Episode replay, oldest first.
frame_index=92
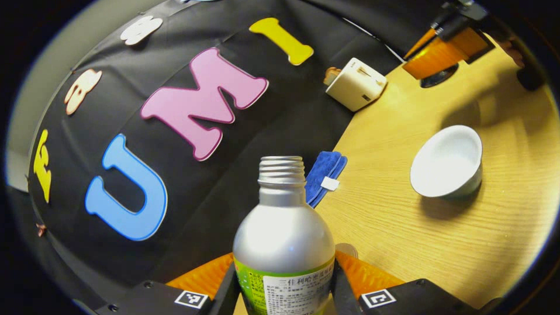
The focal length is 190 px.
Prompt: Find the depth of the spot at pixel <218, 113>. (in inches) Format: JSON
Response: {"value_in": 21.5}

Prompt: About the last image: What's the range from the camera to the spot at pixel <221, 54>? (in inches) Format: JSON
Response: {"value_in": 22.5}

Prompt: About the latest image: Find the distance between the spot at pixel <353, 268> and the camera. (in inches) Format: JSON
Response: {"value_in": 3.8}

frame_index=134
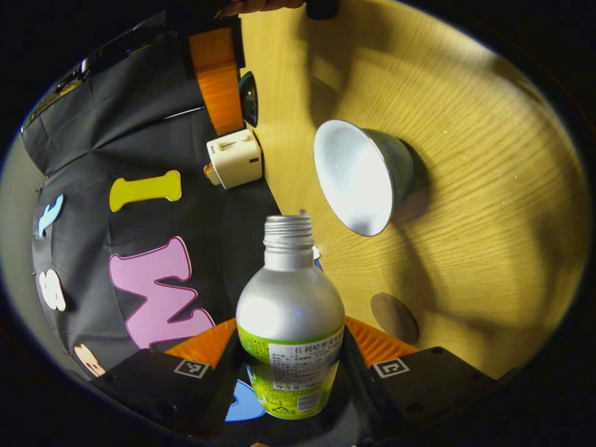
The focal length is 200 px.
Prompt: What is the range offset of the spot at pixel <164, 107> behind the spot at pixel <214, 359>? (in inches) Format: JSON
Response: {"value_in": 16.1}

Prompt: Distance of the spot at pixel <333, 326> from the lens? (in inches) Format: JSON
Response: {"value_in": 3.6}

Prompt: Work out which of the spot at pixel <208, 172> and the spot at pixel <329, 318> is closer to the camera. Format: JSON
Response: {"value": "spot at pixel <329, 318>"}

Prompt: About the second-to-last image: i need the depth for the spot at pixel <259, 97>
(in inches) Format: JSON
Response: {"value_in": 23.4}

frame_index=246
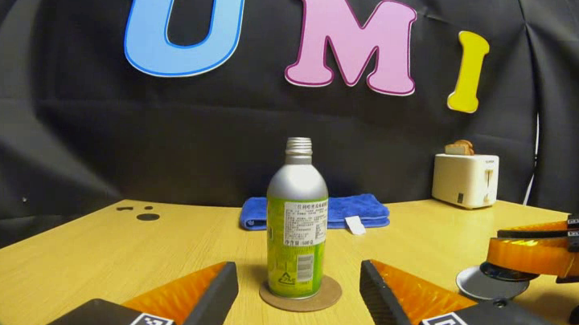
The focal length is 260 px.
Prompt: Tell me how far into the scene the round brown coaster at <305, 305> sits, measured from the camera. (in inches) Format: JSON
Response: {"value_in": 9.6}

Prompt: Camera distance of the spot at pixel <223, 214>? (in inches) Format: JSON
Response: {"value_in": 22.7}

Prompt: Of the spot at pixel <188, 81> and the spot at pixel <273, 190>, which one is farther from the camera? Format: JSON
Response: {"value": "spot at pixel <188, 81>"}

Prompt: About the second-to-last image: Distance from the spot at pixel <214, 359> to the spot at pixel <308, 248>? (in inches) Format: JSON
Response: {"value_in": 3.4}

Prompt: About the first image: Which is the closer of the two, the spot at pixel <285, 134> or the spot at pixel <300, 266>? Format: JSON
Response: {"value": "spot at pixel <300, 266>"}

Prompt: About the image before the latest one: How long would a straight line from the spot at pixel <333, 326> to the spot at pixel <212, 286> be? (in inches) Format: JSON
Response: {"value_in": 19.9}

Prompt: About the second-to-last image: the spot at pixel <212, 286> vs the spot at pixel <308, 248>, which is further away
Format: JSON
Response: {"value": "spot at pixel <212, 286>"}

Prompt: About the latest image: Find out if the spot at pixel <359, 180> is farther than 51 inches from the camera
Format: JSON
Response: {"value": false}

